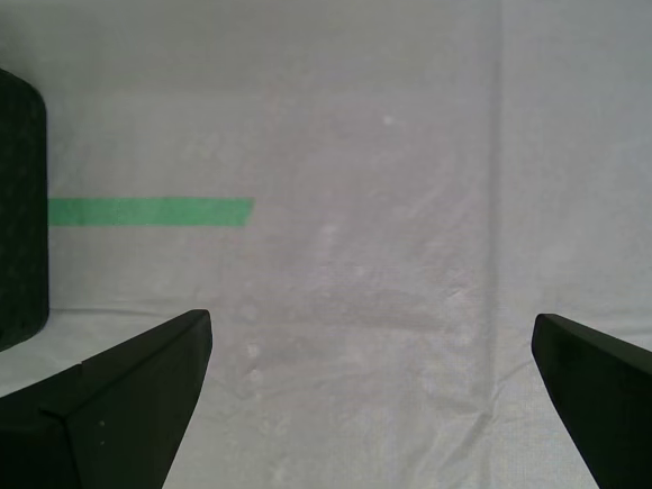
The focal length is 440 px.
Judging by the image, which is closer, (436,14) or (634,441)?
(634,441)

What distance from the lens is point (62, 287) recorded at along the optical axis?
302 mm

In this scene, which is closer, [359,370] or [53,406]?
[53,406]

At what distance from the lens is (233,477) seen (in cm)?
30.6

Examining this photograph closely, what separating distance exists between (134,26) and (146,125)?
65 millimetres

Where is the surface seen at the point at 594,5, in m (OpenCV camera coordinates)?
(0.174, -0.156, 0.277)

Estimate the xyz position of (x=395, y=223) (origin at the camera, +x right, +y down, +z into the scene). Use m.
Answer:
(0.046, -0.014, 0.290)

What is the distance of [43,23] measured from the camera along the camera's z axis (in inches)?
11.47

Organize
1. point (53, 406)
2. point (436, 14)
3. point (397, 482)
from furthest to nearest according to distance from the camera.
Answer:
point (397, 482) > point (436, 14) > point (53, 406)

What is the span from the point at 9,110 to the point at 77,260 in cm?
10.0

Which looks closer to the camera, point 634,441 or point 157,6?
point 634,441

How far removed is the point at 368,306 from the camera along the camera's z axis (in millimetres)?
295

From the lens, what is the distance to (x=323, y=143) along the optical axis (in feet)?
0.95

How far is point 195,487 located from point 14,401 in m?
0.29

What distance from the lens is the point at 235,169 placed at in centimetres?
29.3

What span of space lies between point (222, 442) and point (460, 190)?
0.24 metres

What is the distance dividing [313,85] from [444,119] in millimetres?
90

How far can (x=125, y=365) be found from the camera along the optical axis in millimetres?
73

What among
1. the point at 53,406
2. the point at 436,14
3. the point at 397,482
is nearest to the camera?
the point at 53,406

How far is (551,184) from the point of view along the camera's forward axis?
28.4 centimetres

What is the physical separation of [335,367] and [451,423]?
0.297 feet

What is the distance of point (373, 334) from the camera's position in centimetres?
29.6

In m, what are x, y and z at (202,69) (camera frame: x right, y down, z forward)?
(-0.081, -0.116, 0.289)
